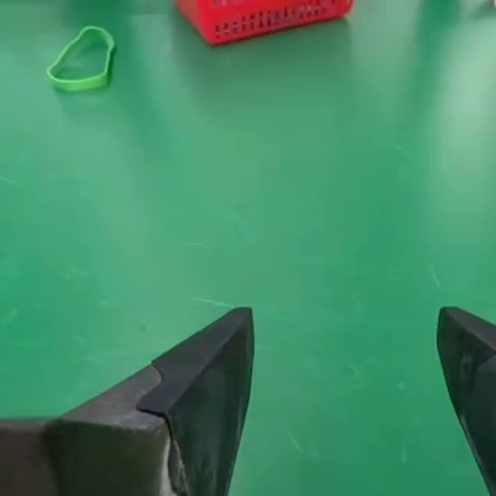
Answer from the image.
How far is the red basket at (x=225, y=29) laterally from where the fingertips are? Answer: left: 6.8 centimeters
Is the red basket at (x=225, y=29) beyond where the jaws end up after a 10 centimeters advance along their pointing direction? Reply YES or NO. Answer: YES
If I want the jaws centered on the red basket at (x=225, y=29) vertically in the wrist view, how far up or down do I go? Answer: up: 9.7 centimeters
